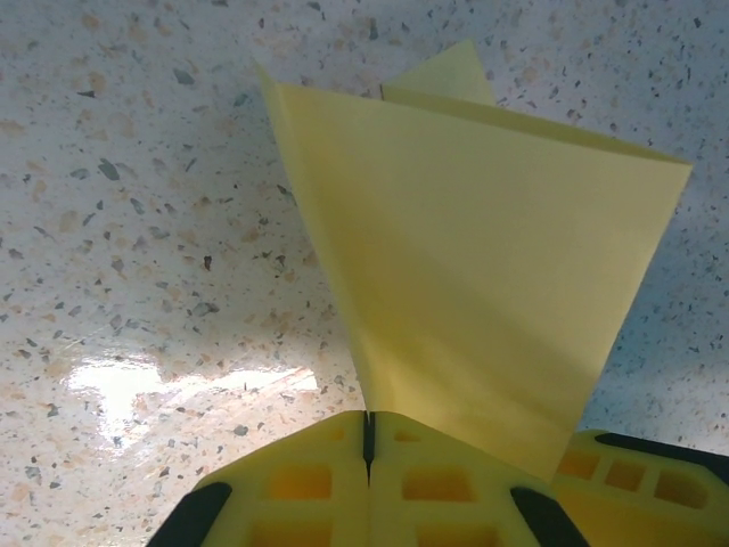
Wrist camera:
Query: Relative to the gripper, where exactly is the yellow paper at pixel (509, 215): left/right, above/below, ahead/behind?
(A) left: 3.3 centimeters / down: 3.7 centimeters / forward: 3.3 centimeters (B) right: 3.3 centimeters / down: 3.7 centimeters / forward: 3.3 centimeters (C) left: 3.3 centimeters / up: 3.7 centimeters / forward: 3.3 centimeters (D) right: 3.3 centimeters / up: 3.7 centimeters / forward: 3.3 centimeters
Result: (D) right: 3.3 centimeters / up: 3.7 centimeters / forward: 3.3 centimeters
